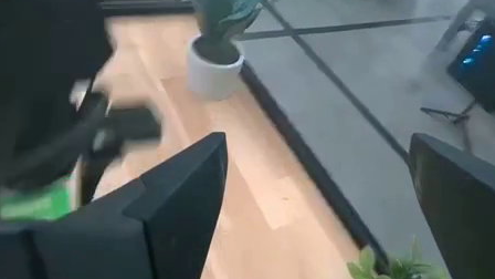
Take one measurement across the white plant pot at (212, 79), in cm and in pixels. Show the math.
Actual size ≈ 8.5 cm
Edges: (188, 65), (239, 74)
Size in the image = √((239 - 188)² + (74 - 65)²) = 52 px
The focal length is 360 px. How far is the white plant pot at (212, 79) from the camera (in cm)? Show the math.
Distance from the camera = focal length × actual size / size in the image = 360 × 8.5 / 52 = 58.8 cm
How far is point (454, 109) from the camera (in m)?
2.629
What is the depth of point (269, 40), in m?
2.510
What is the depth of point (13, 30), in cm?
16.7
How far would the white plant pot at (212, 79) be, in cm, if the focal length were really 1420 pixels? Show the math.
Distance from the camera = focal length × actual size / size in the image = 1420 × 8.5 / 52 = 232.1 cm
